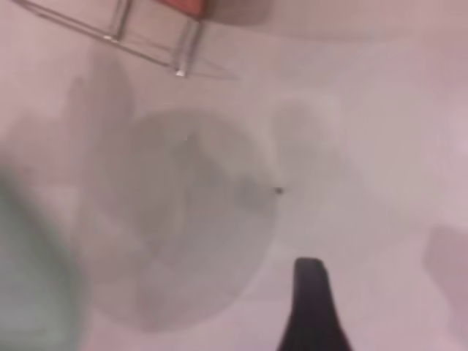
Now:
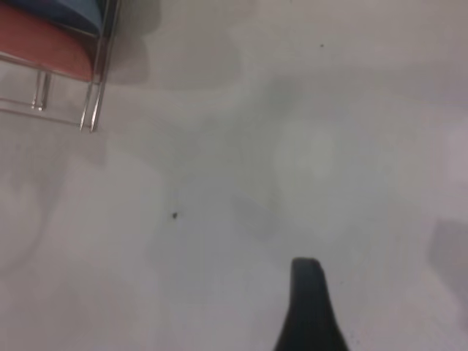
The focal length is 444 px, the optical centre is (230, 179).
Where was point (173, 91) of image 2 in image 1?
[303, 43]
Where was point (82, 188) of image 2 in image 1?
[160, 139]
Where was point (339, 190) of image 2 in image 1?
out of view
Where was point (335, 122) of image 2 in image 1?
out of view
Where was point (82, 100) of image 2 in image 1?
[173, 36]
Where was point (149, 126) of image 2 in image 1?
[262, 81]
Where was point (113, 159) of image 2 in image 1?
[206, 113]
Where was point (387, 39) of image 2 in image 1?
out of view
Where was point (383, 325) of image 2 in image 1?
out of view
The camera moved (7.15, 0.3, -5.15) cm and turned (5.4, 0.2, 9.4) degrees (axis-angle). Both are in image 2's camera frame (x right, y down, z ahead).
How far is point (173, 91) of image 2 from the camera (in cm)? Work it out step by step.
Same point in image 1: (303, 43)
Lens distortion: small
Without the rotation = (303, 43) rotated by (-5.4, -0.2, -9.4) degrees = (280, 78)
Shift in x = 280 − 173 = 107 px
Pixels from centre = 280 − 230 = 50 px
Depth = (focal length × move right − pixels from centre × move ahead) ÷ shift = (444 × 7.15 − 50 × (-5.15)) ÷ 107 = (3174.6 − (-257.5)) ÷ 107 = 3432.1 ÷ 107 = 32.1 cm
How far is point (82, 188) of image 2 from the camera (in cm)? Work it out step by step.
Same point in image 1: (160, 139)
Lens distortion: small
Without the rotation = (160, 139) rotated by (-5.4, -0.2, -9.4) degrees = (156, 193)
Shift in x = 156 − 82 = 74 px
Pixels from centre = 156 − 230 = -74 px
Depth = (focal length × move right − pixels from centre × move ahead) ÷ shift = (444 × 7.15 − (-74) × (-5.15)) ÷ 74 = (3174.6 − 381.1) ÷ 74 = 2793.5 ÷ 74 = 37.8 cm
